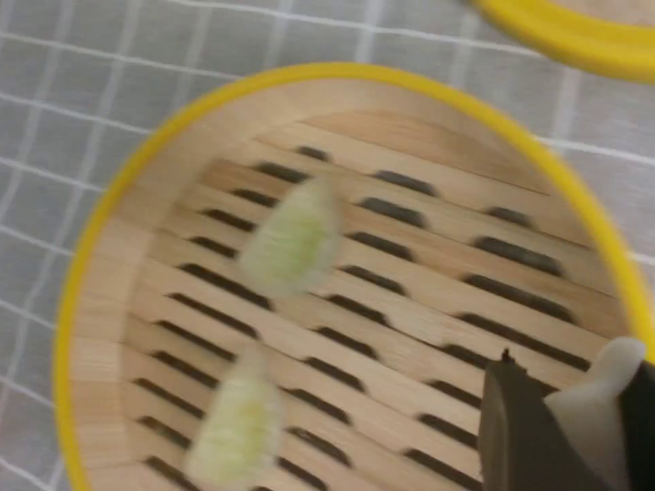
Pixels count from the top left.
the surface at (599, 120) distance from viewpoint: 25.4 centimeters.
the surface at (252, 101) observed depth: 25.2 centimeters.
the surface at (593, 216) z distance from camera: 21.1 centimeters.
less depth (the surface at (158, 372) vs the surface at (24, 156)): The surface at (158, 372).
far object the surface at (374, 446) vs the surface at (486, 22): The surface at (486, 22).
